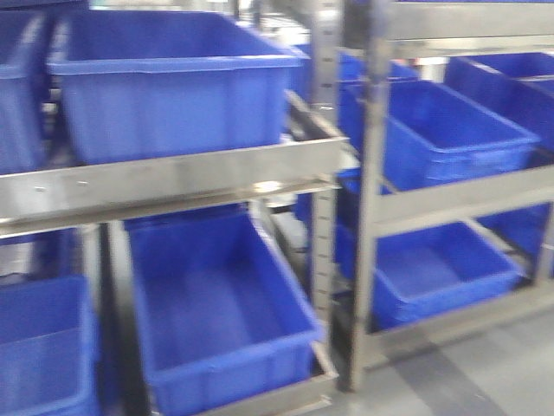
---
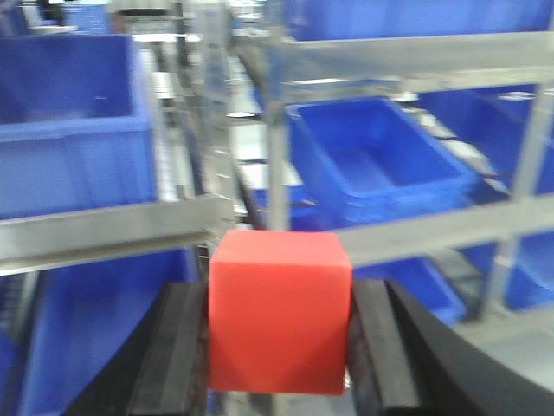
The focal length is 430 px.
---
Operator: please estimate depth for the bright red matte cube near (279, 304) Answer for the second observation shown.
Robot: 99 mm
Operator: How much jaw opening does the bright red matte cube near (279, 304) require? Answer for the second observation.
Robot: 33 mm
